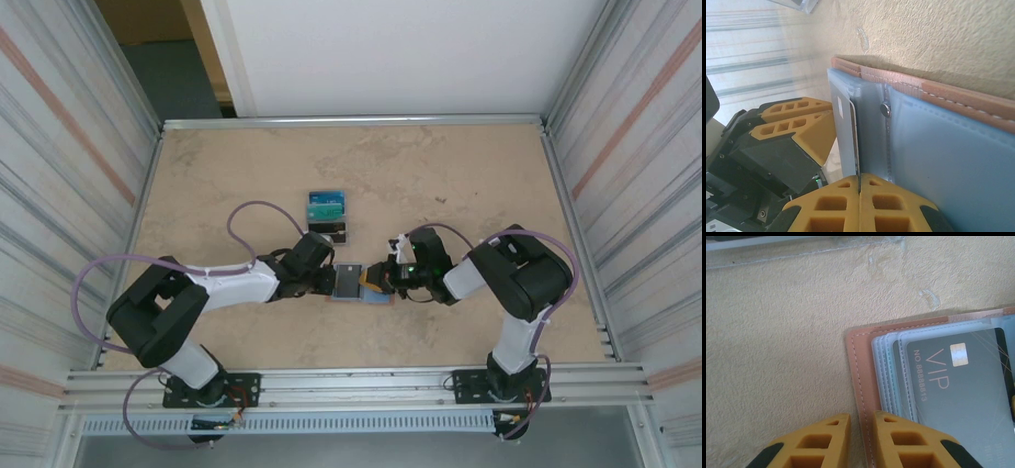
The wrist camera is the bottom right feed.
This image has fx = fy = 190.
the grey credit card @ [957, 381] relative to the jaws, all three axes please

2.1 inches to the right / 0.4 inches up / 0.7 inches forward

